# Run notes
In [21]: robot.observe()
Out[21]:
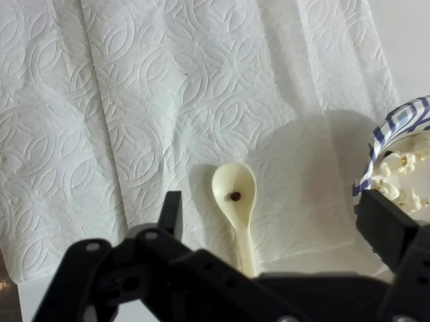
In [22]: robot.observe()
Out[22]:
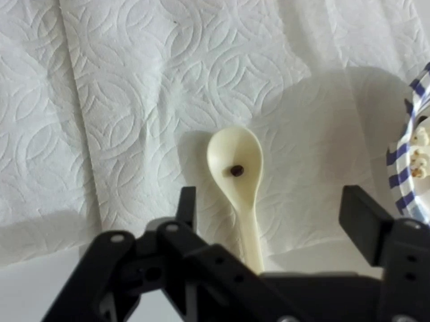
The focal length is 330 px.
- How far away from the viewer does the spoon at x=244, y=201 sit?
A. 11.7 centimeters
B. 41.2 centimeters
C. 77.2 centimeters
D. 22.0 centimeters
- D
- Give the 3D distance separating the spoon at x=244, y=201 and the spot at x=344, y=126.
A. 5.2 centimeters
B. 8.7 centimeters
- B
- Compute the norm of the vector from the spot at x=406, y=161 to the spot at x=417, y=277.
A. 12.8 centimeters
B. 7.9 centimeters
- A
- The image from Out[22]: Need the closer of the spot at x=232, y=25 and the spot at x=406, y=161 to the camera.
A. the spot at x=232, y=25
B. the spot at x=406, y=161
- B
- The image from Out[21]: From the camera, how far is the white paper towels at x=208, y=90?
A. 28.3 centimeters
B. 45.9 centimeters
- A
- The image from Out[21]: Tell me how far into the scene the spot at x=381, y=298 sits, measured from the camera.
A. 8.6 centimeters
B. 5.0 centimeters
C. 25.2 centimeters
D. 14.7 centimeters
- A
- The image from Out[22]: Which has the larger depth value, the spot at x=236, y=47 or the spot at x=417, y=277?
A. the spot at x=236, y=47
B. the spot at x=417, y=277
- A
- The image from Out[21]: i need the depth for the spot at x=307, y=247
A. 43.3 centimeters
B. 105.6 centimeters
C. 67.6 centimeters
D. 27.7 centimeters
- D
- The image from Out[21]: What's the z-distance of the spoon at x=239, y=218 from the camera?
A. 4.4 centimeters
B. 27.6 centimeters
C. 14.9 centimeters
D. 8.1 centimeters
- B
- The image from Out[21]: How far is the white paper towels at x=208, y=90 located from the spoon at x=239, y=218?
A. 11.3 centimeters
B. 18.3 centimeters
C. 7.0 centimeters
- A
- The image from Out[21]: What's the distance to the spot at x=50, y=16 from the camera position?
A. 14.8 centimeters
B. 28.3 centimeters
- B
